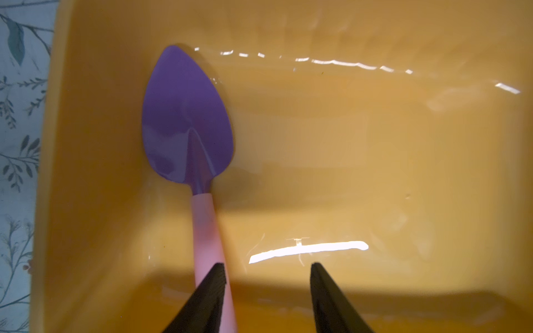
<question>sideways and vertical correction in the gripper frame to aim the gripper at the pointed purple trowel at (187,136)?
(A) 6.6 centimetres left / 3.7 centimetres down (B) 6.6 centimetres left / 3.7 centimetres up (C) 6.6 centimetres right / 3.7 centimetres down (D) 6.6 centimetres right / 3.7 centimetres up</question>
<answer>B</answer>
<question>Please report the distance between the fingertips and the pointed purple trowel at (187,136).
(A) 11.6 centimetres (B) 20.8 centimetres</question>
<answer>A</answer>
